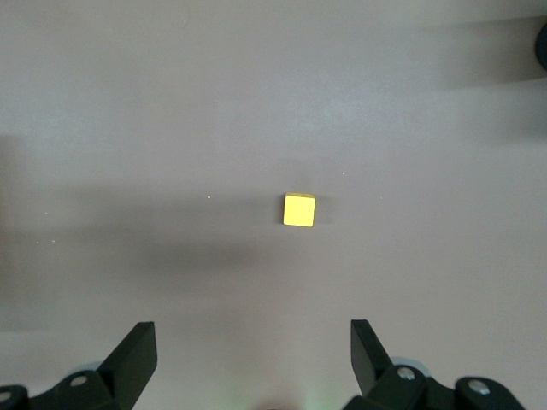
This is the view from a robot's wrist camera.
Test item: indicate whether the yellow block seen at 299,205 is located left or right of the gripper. right
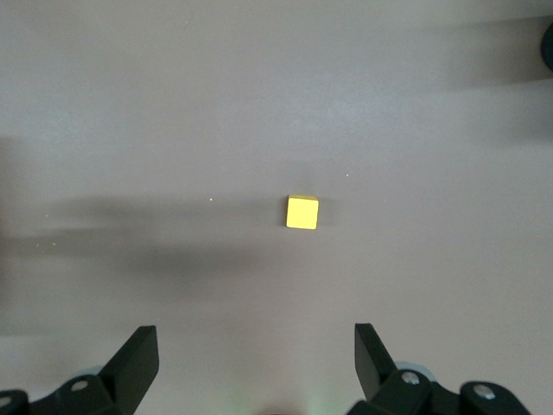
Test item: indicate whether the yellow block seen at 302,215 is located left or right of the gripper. right
